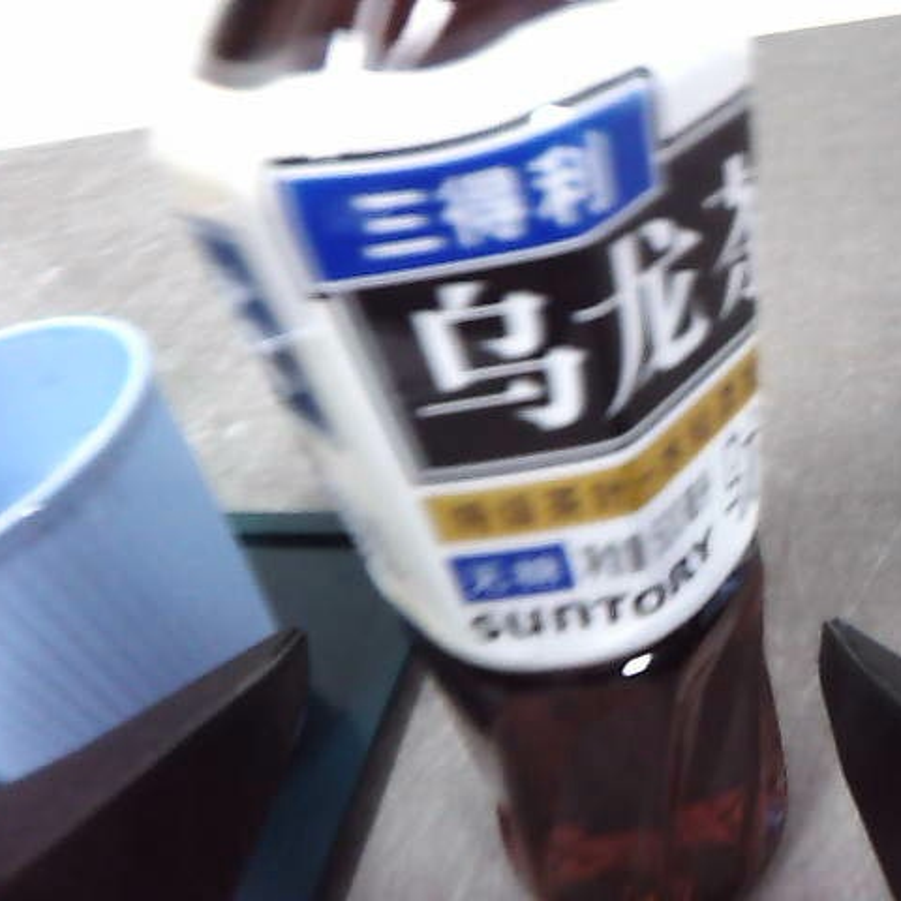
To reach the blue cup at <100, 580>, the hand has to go left.
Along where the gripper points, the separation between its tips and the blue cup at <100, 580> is 1.3 in.
